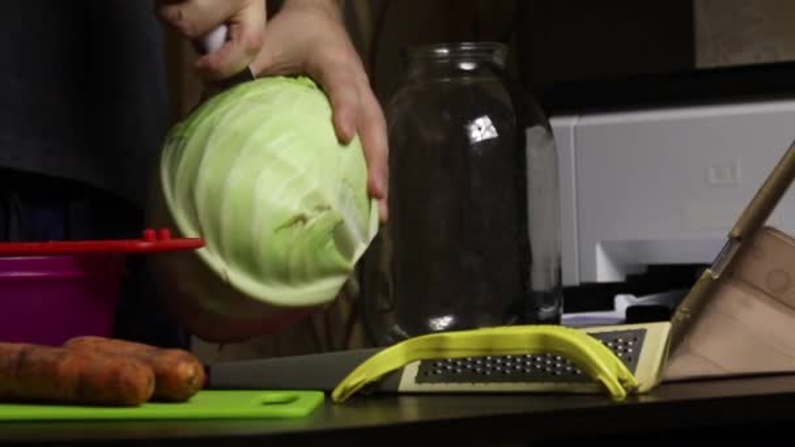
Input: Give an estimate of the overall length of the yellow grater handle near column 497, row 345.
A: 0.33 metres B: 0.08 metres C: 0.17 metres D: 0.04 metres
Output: C
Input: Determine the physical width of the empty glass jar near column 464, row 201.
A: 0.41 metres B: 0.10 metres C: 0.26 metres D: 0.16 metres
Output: D
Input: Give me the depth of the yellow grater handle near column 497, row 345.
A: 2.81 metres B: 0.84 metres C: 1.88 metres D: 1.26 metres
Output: D
